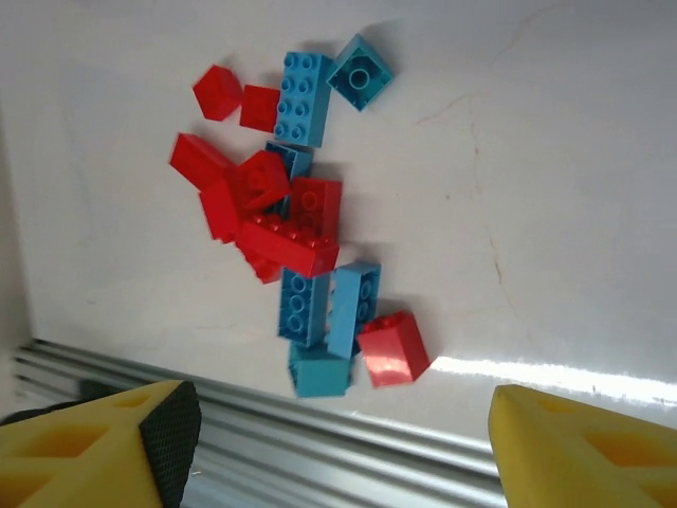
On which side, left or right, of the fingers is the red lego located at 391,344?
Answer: right
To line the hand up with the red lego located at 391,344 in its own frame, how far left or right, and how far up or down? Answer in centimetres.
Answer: 3cm right, 10cm down
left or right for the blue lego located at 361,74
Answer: right
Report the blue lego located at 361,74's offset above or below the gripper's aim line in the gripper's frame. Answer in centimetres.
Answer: 5cm up
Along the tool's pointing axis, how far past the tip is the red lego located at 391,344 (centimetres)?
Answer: 15cm
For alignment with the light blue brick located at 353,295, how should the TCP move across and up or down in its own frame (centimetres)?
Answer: 1cm right, 8cm down
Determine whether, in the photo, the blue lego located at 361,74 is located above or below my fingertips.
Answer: above
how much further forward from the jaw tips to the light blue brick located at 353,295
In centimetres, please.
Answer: 17cm
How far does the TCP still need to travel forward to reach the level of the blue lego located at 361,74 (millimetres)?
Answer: 233mm
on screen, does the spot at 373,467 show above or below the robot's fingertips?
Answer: below
